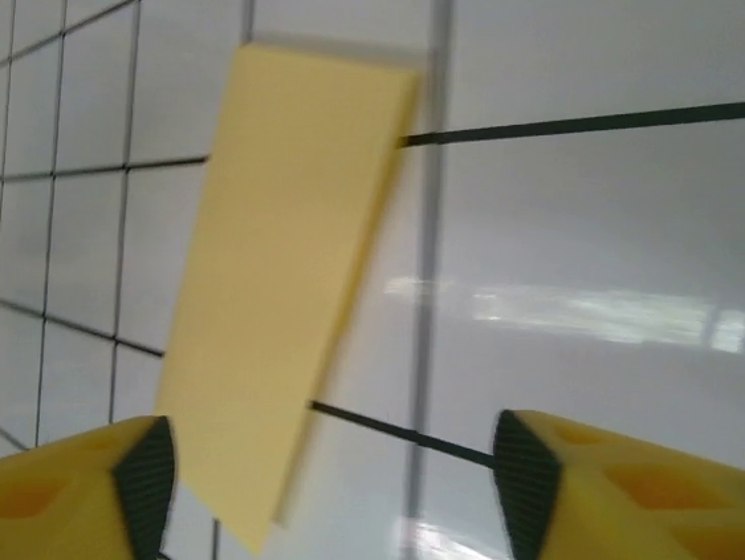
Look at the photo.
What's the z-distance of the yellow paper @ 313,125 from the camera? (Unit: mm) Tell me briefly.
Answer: The distance between the lens and the yellow paper @ 313,125 is 210 millimetres.
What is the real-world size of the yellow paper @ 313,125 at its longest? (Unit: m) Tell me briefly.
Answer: At full length, the yellow paper @ 313,125 measures close to 0.206 metres.
